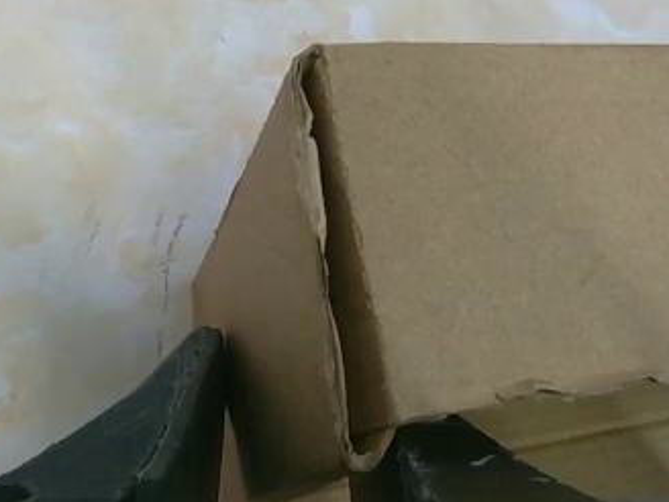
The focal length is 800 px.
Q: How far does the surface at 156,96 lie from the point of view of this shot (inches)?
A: 7.6 in
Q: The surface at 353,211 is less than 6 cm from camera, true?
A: No
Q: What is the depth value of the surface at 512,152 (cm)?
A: 10.6 cm
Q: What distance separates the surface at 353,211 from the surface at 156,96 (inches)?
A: 4.4 in
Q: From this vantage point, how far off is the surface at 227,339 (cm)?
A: 13.8 cm
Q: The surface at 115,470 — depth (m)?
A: 0.080 m
